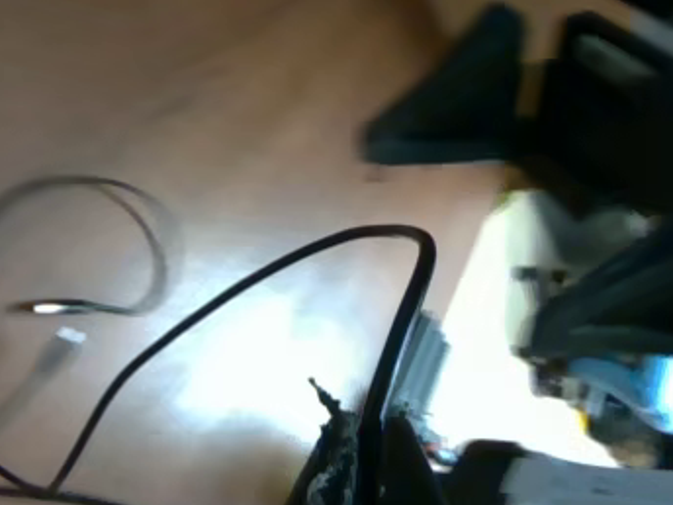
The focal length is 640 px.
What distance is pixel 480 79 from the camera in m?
0.232

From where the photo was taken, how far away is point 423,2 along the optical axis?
2.579 ft

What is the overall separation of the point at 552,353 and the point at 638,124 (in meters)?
0.091

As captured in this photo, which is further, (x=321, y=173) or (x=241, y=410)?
(x=321, y=173)

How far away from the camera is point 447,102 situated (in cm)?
23.1

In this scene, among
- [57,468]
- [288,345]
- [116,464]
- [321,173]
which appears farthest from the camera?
[321,173]

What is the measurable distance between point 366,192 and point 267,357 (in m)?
0.211

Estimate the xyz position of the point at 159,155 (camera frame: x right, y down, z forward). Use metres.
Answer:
(-0.129, -0.071, 0.472)

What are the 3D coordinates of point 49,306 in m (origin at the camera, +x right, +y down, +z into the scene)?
(-0.174, 0.032, 0.401)

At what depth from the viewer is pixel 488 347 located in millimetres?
2412

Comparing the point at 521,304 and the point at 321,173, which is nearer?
the point at 321,173

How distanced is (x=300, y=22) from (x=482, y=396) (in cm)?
196.8

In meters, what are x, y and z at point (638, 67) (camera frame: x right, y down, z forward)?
(0.103, -0.063, 0.207)

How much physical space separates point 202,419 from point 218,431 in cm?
1.7

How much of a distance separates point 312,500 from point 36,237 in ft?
1.239

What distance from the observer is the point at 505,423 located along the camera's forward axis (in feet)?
8.042

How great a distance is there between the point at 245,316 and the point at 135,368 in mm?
101

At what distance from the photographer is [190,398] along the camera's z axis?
1.531 ft

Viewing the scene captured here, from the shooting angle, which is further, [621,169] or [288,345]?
[288,345]

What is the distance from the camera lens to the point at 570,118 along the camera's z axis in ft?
0.780

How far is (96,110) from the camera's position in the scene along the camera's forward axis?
1.440 ft

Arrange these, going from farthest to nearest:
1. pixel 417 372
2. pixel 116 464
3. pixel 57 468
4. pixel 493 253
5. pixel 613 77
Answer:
pixel 493 253 > pixel 417 372 > pixel 116 464 > pixel 57 468 > pixel 613 77

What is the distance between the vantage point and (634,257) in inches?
6.27
